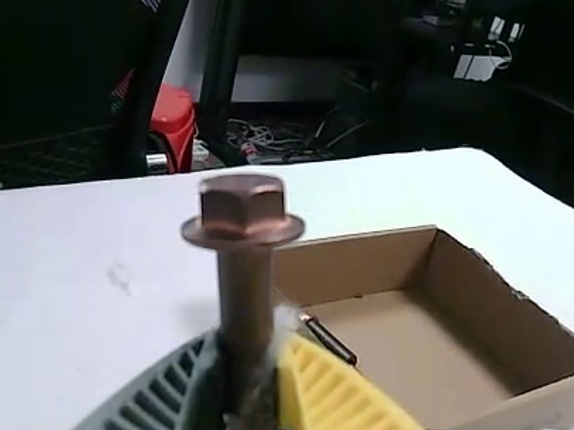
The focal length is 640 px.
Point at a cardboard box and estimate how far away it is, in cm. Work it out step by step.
Location: (538, 322)
Edge pixels: (328, 238), (557, 426)
Span in pixels = sqrt((557 - 328)**2 + (426 - 238)**2) = 296 px
True span ~ 15.2 cm
Depth = focal length * true span / span in pixels = 640 * 15.2 / 296 = 32.9 cm
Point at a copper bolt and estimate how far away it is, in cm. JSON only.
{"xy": [241, 236], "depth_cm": 10.9}
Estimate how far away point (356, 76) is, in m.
2.030
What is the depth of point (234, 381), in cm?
11.9
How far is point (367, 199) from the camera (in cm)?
52.6
